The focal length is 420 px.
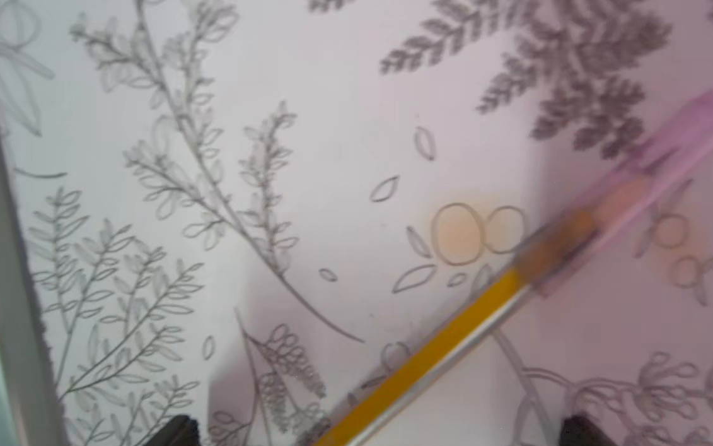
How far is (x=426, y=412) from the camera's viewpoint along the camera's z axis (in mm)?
98

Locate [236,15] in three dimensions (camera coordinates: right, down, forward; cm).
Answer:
(-2.4, -3.9, 8.3)

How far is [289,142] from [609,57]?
64 millimetres

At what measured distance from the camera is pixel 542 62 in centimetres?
7.7

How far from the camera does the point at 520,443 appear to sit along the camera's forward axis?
0.319 ft

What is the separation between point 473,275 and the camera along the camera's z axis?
0.089 meters

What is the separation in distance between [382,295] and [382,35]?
0.051 metres

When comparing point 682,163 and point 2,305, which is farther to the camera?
point 2,305

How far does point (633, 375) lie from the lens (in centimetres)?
9.0

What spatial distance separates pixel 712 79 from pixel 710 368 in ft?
0.184

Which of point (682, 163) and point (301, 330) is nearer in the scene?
point (682, 163)

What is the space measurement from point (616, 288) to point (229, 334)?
3.33 inches

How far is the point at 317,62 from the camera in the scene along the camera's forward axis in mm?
83

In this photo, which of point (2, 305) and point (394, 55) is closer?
point (394, 55)

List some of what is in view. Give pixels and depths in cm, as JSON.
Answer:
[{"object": "yellow pencil", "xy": [448, 330], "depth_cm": 9.3}, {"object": "pink cover", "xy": [690, 138], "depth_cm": 7.6}]

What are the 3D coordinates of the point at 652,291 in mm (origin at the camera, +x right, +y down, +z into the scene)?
(61, 13, 85)

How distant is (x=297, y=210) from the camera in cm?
9.1

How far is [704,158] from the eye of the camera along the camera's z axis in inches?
3.03
